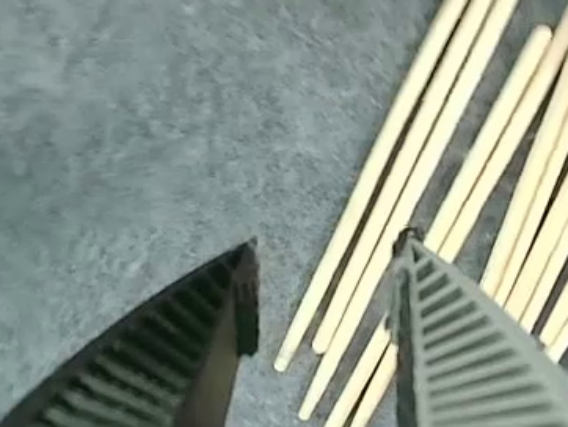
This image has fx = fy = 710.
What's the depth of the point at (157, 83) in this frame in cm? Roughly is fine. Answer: 23 cm
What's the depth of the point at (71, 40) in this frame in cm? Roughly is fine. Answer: 23 cm
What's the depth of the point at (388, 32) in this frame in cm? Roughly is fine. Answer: 21 cm
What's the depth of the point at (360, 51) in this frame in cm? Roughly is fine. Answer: 21 cm
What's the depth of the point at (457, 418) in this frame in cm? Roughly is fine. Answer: 9 cm
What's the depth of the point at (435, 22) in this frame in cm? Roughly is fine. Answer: 21 cm
